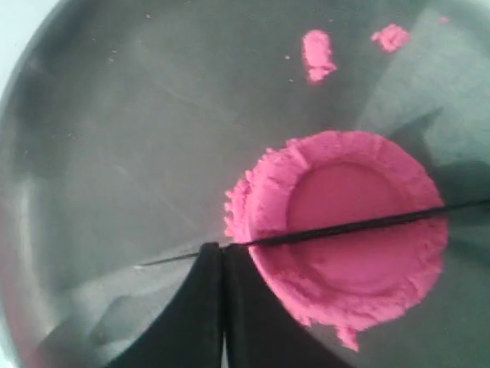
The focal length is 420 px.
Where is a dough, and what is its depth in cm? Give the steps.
Pixel: (346, 268)
Endpoints: (282, 147), (409, 307)
Span in the image = √((409 - 282)² + (307 - 147)²) = 204 px
True span ≈ 6.8 cm
Depth = focal length · true span / span in the image = 420 · 6.8 / 204 = 14.0 cm
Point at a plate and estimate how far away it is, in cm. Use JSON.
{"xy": [118, 148], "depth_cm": 17.5}
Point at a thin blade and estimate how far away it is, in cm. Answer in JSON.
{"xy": [355, 225], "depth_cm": 14.6}
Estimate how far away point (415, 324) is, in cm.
16.5
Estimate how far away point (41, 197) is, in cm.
17.8
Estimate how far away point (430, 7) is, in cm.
19.4
